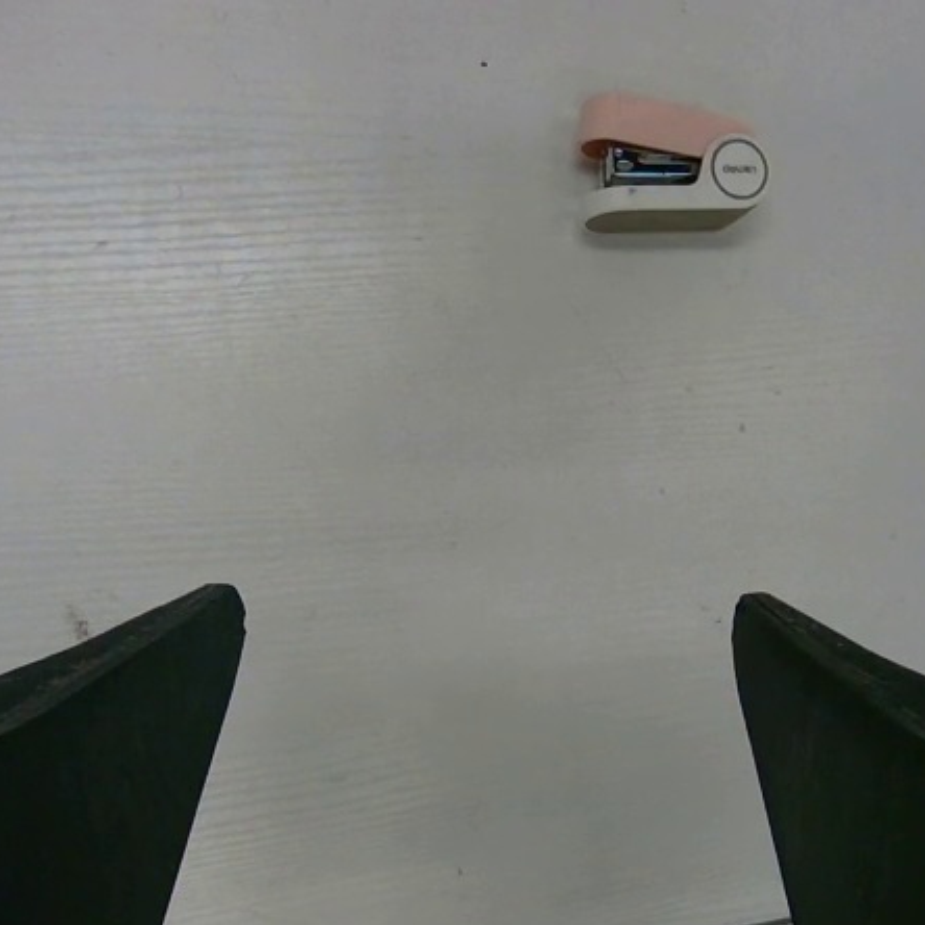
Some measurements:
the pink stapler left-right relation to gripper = right
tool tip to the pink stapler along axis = 187 millimetres
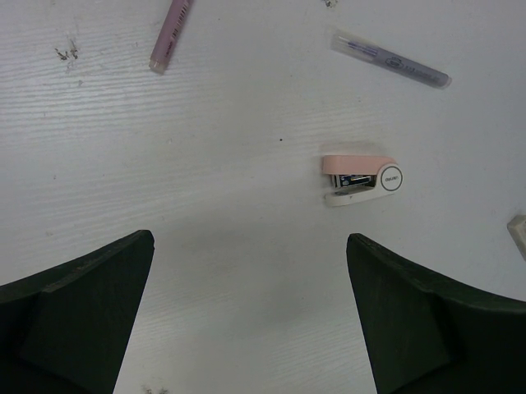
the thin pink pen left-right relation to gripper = left
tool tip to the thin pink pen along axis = 163 millimetres
